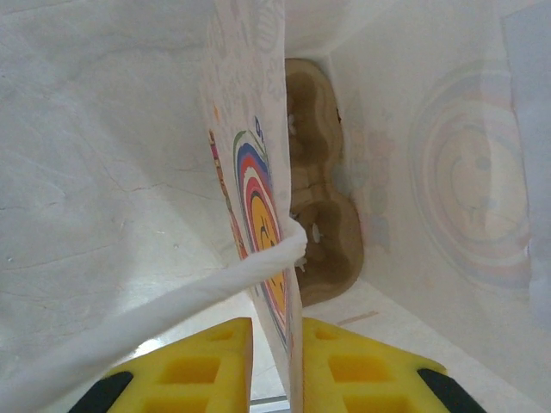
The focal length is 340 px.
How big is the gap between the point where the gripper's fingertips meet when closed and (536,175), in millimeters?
143

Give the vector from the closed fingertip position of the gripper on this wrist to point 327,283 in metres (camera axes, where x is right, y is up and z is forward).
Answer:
(0.057, -0.042, 0.249)

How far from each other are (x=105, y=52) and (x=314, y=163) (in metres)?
0.20

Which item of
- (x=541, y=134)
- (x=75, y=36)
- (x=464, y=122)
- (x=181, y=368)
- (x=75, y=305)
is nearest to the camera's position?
(x=181, y=368)

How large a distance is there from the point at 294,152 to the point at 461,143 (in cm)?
16.6

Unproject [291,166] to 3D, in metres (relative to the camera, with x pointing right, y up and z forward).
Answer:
(0.020, 0.039, 0.321)

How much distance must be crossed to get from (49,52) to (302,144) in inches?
8.96

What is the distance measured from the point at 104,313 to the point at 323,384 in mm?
308

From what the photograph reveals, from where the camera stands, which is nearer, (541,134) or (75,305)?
(541,134)

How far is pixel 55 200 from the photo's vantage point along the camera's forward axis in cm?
28.8

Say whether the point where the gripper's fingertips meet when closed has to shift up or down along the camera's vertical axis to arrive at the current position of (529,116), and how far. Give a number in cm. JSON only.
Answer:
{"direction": "up", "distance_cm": 7.4}

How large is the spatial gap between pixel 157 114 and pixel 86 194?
94mm

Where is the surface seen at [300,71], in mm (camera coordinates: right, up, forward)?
(26, 117, 290)

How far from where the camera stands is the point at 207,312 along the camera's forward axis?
0.34 metres

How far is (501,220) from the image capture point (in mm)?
182

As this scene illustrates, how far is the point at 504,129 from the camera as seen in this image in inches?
6.39

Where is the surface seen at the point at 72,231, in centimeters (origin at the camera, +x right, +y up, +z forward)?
(-17.4, -2.1, 29.5)

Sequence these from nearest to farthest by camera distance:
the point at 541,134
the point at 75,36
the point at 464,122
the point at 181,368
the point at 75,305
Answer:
the point at 181,368 < the point at 541,134 < the point at 464,122 < the point at 75,36 < the point at 75,305

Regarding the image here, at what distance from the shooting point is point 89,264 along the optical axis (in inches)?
11.91

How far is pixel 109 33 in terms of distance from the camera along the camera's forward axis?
28.0 centimetres

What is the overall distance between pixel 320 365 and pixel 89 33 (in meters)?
0.32

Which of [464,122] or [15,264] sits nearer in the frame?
[464,122]

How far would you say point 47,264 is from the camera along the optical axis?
0.29 metres

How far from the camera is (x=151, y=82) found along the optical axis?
0.29 m

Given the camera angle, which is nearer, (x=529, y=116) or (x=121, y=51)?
(x=529, y=116)

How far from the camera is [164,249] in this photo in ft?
1.04

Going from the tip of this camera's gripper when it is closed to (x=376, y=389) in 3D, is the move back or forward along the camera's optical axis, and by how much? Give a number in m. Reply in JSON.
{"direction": "back", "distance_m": 0.035}
